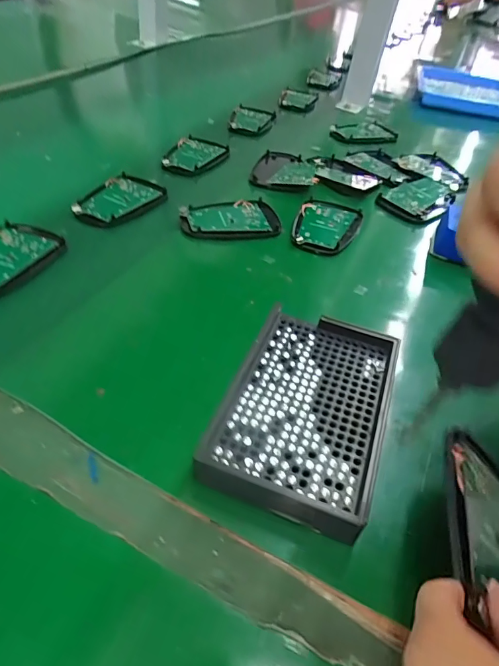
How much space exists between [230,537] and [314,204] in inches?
13.76

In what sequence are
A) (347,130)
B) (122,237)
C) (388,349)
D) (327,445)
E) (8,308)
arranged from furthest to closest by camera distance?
(347,130) → (122,237) → (8,308) → (388,349) → (327,445)

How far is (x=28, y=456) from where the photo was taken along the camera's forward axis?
23.8cm

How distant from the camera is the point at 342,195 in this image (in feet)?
1.611

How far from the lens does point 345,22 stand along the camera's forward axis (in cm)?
177.3

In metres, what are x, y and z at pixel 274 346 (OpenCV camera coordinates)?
(0.017, 0.009, 0.294)

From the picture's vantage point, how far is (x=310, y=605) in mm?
197

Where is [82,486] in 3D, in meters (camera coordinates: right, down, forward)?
(-0.088, 0.081, 0.228)

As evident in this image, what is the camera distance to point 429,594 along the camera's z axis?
0.157 m

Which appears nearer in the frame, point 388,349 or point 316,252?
point 388,349

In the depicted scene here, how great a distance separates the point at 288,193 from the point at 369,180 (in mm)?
103

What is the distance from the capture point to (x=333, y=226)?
43.5 cm

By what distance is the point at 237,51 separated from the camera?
1138 millimetres

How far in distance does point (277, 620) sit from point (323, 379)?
13.5 centimetres

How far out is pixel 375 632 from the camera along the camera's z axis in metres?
0.192

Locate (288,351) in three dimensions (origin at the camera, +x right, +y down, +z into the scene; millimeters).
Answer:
(27, 13, 291)

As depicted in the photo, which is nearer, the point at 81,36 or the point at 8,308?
the point at 8,308

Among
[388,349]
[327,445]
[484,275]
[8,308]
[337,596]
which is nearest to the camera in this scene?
[484,275]

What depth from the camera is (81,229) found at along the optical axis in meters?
0.410

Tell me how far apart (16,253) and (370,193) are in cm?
37.0

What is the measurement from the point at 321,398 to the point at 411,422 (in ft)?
0.202

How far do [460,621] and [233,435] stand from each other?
0.132 meters

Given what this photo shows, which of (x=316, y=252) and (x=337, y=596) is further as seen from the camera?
(x=316, y=252)
